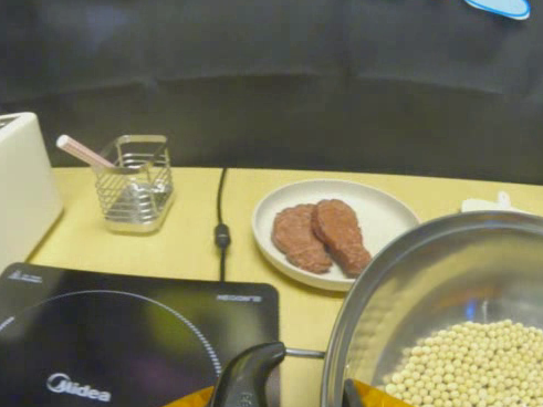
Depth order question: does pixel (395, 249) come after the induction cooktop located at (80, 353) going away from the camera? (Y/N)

N

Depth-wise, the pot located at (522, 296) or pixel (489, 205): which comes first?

the pot located at (522, 296)

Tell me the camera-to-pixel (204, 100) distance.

55.8 cm

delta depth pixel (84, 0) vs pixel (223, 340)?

19.4 cm

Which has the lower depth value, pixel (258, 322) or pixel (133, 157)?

pixel (258, 322)

